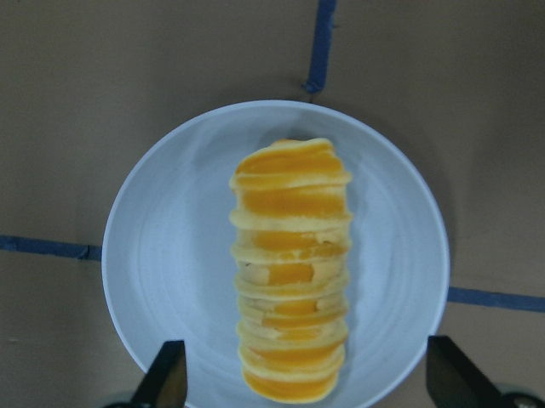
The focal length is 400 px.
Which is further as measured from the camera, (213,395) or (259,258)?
(213,395)

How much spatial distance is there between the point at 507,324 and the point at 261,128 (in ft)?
0.646

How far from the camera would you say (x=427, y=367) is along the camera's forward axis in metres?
0.145

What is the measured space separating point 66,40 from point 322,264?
19.8 centimetres

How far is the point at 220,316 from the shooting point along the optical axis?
25.7 cm

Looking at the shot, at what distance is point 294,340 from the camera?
20.7 centimetres

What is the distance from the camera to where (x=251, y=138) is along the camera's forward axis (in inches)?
8.93

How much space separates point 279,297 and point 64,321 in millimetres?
165

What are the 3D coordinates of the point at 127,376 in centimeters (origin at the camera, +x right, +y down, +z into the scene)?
(-10.2, 12.0, 27.5)

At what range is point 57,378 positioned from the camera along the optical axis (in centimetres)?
27.8

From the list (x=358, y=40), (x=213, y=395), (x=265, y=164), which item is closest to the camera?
(x=265, y=164)

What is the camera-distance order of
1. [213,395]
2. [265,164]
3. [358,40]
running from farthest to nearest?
[213,395] > [358,40] > [265,164]

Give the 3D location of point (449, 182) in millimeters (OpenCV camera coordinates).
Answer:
(104, -13, 235)

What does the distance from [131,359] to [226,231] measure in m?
0.116

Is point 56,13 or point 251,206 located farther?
point 56,13

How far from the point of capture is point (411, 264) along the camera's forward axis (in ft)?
0.776

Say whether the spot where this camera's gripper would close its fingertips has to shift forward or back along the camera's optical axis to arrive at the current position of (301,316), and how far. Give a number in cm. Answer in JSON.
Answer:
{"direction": "forward", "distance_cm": 4.5}

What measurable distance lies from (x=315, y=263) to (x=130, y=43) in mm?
165

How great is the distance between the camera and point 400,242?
0.779 ft

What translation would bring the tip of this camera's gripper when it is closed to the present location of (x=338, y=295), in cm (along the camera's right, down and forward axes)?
(2.3, -0.8, 5.5)

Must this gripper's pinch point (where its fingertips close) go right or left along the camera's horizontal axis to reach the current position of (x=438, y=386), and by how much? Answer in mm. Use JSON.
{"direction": "right", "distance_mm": 44}

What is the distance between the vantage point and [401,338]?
241 mm

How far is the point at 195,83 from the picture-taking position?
0.767ft

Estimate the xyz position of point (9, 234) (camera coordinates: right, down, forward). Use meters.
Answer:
(-0.174, 0.020, 0.260)

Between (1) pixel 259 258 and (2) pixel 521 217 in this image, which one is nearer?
(1) pixel 259 258

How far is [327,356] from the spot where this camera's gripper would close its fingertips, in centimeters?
6.1

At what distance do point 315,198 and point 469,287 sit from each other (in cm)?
12.5
